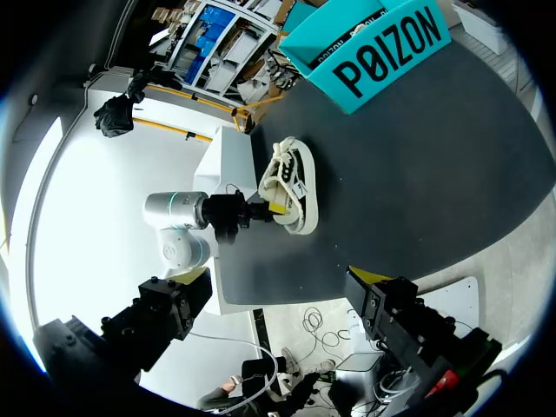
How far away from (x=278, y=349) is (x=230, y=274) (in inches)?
52.90

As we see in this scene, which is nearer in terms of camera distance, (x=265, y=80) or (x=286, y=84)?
(x=286, y=84)

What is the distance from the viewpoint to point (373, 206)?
0.318 m

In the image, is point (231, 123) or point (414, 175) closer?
point (414, 175)

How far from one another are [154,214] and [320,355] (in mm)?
1492

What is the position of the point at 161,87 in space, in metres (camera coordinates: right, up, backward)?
(-1.325, 1.334, -1.395)

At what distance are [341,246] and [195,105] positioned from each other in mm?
2406

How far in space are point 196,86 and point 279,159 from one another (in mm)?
2374

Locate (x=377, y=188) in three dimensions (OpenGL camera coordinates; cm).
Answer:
(18.7, 3.6, -31.5)

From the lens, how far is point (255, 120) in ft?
7.296

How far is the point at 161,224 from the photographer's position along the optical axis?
1.319ft

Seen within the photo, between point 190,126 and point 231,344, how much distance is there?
2568 mm

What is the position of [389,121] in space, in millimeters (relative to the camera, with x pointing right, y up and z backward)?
(226, 176, -298)

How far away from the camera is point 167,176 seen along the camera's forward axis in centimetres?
161.6

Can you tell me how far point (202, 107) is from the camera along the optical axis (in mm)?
1981

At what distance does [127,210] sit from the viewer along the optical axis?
1.233 metres

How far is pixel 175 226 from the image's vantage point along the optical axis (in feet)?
1.332

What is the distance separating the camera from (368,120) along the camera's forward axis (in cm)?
33.8

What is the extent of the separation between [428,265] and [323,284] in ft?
0.755

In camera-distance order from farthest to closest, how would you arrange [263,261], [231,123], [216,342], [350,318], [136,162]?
[231,123] → [136,162] → [216,342] → [350,318] → [263,261]

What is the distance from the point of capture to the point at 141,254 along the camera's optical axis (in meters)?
1.202

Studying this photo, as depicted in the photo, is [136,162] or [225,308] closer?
[225,308]

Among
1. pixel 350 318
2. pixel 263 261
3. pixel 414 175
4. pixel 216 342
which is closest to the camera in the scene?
pixel 414 175
